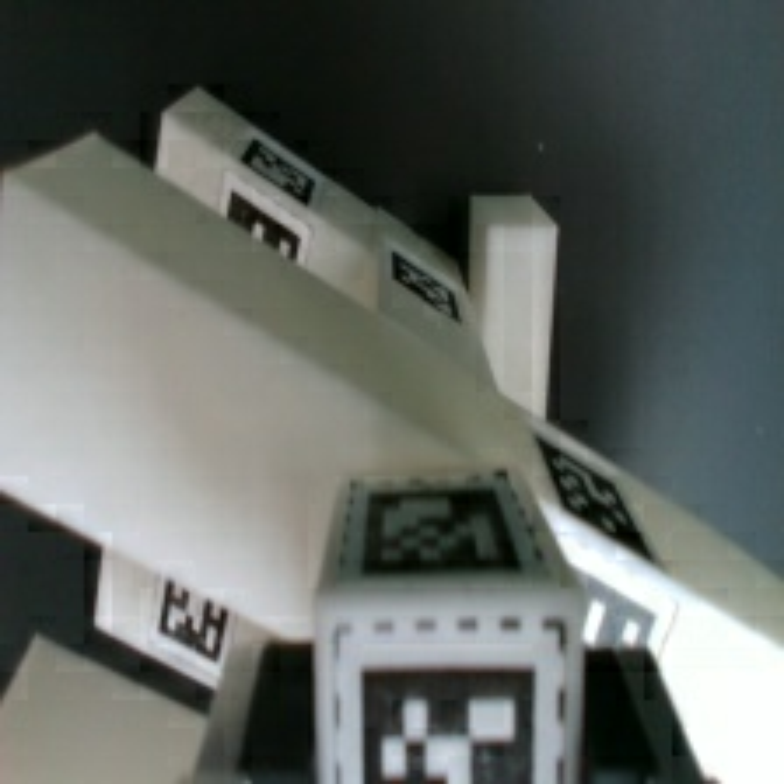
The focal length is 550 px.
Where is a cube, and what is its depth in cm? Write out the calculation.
Position in the image: (449, 617)
Edges: (316, 626), (579, 626)
Size in the image = 579 − 316 = 263 px
Physical size ≈ 3.0 cm
Depth = focal length × physical size ÷ size in the image = 550 × 3.0 ÷ 263 = 6.3 cm
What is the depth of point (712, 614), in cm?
10.5
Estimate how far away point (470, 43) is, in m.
0.178
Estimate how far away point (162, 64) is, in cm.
17.6
